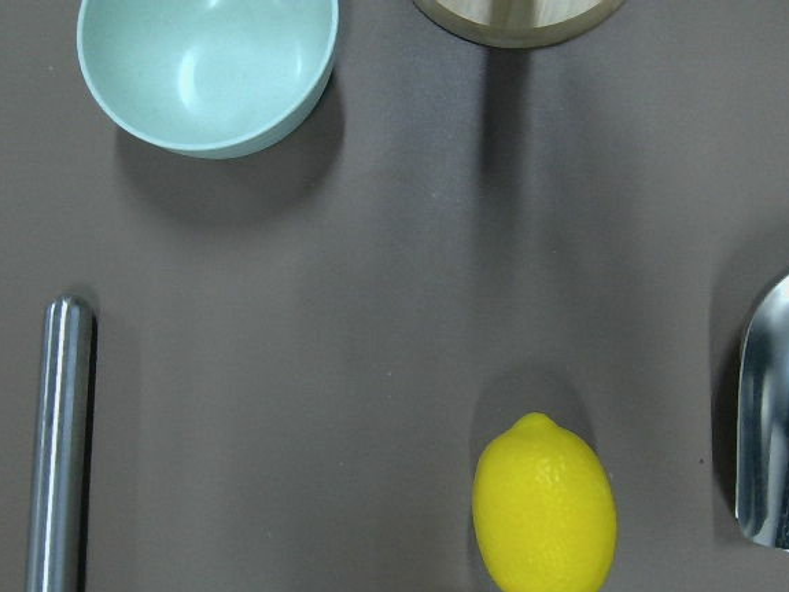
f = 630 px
Between the lemon at (545, 514) and the scoop at (782, 473), the more distant from the lens is the scoop.
The estimated width of the lemon at (545, 514) is 2.7 inches.
